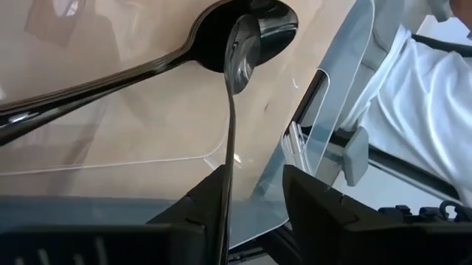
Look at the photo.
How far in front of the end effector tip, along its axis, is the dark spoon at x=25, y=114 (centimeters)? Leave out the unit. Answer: 0.7
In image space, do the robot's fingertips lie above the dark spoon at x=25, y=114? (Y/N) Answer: N
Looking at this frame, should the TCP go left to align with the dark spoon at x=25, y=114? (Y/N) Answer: Y
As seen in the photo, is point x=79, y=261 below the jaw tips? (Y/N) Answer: Y
